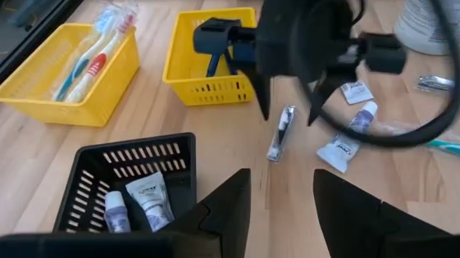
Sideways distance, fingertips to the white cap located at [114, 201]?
14.8 centimeters left, roughly.

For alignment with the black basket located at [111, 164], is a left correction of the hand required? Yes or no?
Yes.

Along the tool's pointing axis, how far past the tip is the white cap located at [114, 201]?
Estimated 11.7 centimeters.

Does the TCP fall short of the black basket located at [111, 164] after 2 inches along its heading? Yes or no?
Yes.

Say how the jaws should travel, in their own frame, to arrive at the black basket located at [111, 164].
It's 16.0 centimeters left, 6.1 centimeters down and 14.4 centimeters forward in the gripper's frame.

